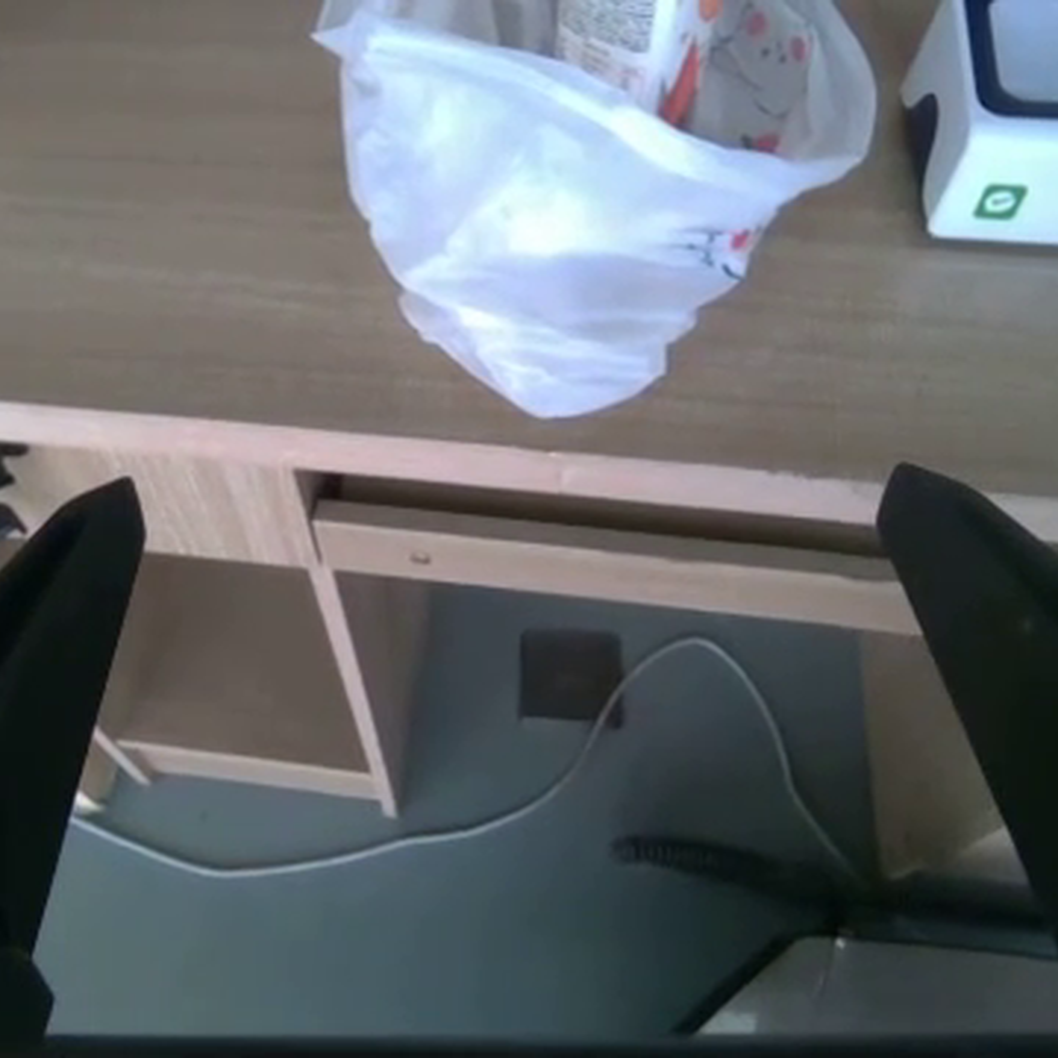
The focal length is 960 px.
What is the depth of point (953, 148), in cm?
43.0
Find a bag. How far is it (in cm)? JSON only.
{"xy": [571, 218], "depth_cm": 35.2}
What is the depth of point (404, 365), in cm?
42.6
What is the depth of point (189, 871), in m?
1.038
